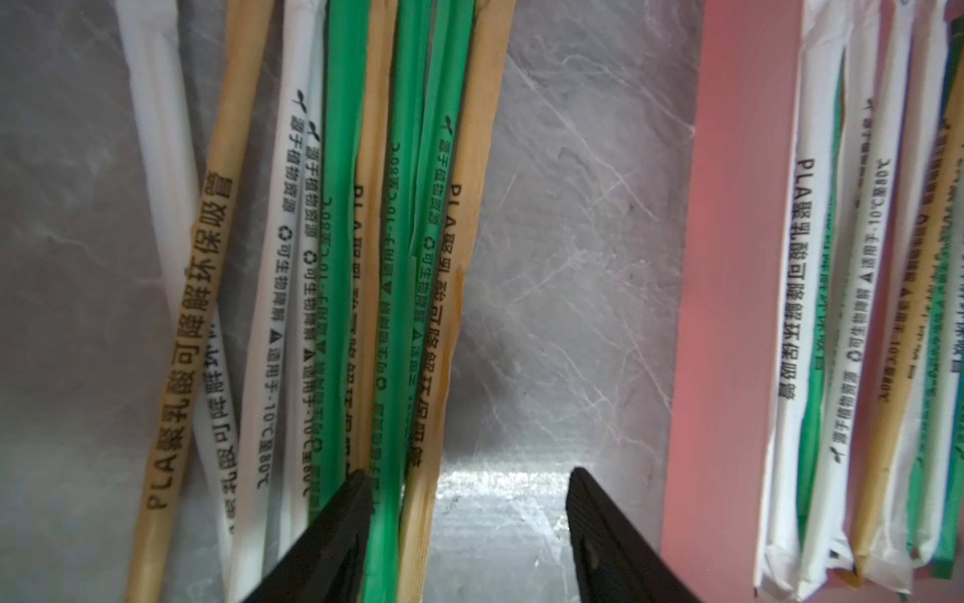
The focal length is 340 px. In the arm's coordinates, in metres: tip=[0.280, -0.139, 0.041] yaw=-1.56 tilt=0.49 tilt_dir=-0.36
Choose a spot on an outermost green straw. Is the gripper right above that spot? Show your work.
Outermost green straw: at (423, 247)
Where the gripper would land: (459, 443)
Offset right in the picture ≈ -0.012 m
Offset up in the picture ≈ 0.065 m
Picture right, in the arm's axes = (cos(yaw), sin(yaw)) = (cos(-1.56), sin(-1.56)) = (0.011, -1.000)
Picture up, in the arm's axes = (-sin(yaw), cos(yaw)) = (1.000, 0.011)
Move = offset right * picture right + offset up * picture up = -0.012 * (0.011, -1.000) + 0.065 * (1.000, 0.011) = (0.065, 0.013) m
Goal = tip + move = (0.280, -0.139) + (0.065, 0.013) = (0.345, -0.126) m
Distance to move = sqrt(0.065^2 + 0.013^2) = 0.066 m
Lined up (within 0.02 m)? 0.066 >= 0.02, so no
